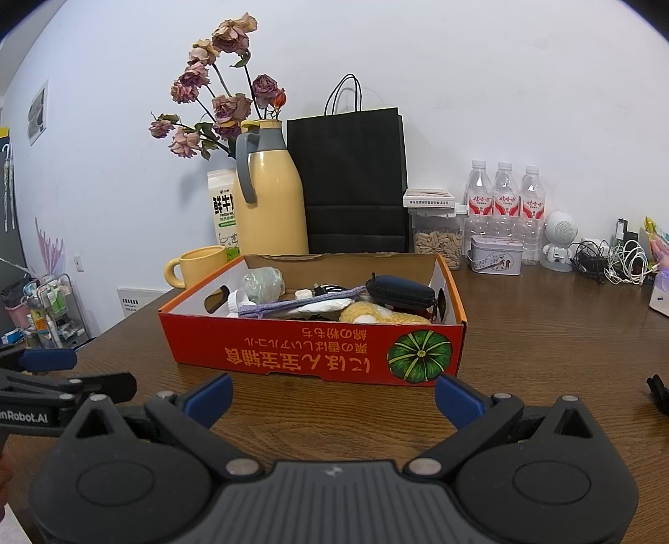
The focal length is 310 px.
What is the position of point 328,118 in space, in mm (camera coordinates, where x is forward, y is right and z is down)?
(569, -13, -384)

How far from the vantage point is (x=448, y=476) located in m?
0.054

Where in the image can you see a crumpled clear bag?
[261, 284]

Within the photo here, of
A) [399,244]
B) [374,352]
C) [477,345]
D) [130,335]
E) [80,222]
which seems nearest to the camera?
[374,352]

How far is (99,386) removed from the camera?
136mm

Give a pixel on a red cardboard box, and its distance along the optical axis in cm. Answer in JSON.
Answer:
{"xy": [293, 351], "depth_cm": 29.4}

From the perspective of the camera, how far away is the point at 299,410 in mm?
269

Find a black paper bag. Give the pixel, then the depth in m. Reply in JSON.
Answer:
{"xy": [349, 180], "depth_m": 0.604}

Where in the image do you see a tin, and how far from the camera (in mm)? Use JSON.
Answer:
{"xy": [496, 255], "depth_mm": 543}

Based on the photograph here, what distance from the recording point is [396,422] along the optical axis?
0.246 m

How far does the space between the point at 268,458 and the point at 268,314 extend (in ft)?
0.522

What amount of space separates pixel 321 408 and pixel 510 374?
19.9 centimetres

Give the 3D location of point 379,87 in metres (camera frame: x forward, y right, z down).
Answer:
(0.588, 0.103, -0.494)

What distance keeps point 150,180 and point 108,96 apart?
489 mm

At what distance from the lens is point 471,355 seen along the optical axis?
0.325 metres

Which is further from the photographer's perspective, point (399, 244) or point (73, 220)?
point (73, 220)

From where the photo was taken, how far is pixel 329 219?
2.129 ft

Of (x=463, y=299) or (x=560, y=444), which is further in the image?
(x=463, y=299)

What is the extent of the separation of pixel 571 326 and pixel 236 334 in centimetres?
44.6

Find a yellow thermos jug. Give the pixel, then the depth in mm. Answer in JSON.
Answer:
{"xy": [268, 192], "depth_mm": 515}

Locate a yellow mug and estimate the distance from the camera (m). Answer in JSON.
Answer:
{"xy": [197, 263], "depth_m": 0.520}

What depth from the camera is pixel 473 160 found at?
22.67 inches

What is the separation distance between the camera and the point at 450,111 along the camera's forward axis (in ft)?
1.856
